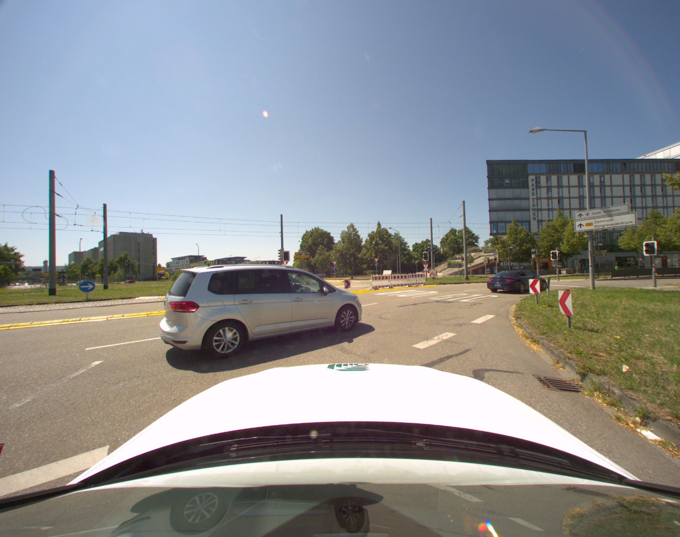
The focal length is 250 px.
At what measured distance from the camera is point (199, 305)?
13.9ft

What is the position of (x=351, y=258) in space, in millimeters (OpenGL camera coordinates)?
(1580, 1863, -59012)

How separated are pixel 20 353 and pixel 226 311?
4.31 meters

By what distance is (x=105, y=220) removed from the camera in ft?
85.1

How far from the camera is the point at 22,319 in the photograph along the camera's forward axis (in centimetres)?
857

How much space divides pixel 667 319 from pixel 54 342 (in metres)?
14.4

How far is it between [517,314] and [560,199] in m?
78.8

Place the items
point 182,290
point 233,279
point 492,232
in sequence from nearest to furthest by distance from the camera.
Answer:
point 182,290 → point 233,279 → point 492,232

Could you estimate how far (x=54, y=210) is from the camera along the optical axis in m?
17.9

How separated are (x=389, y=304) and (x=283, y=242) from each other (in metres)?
24.4

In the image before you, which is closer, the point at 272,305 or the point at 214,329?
the point at 214,329

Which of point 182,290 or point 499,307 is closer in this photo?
point 182,290

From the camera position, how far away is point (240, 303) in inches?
185

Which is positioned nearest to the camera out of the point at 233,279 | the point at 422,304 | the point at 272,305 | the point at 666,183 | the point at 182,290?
the point at 182,290

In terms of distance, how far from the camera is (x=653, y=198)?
66.5 meters

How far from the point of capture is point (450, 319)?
7.41 meters

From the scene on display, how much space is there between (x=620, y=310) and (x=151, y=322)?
37.5 feet

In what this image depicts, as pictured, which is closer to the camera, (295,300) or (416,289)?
(295,300)

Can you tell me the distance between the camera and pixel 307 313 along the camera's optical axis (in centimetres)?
565

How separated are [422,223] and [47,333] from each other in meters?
29.7

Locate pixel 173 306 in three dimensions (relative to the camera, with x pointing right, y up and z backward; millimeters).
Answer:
(-2698, -618, -4018)

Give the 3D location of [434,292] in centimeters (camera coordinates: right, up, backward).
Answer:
(564, -158, -1600)

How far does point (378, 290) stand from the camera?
17.7 meters
